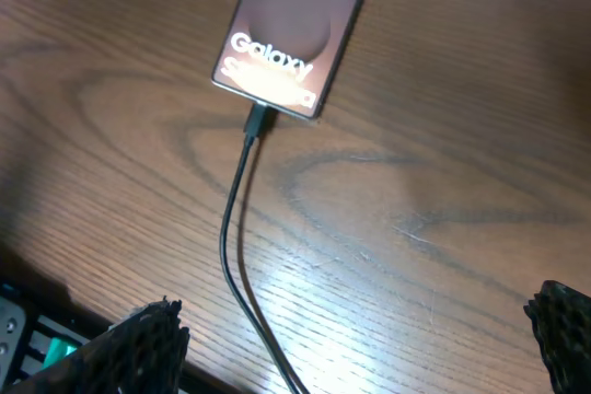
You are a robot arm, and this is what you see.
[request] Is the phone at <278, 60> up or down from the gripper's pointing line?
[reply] The gripper should go up.
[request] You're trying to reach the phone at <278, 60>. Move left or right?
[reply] The phone at <278, 60>? left.
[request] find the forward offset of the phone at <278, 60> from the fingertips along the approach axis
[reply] I'd say 203mm.
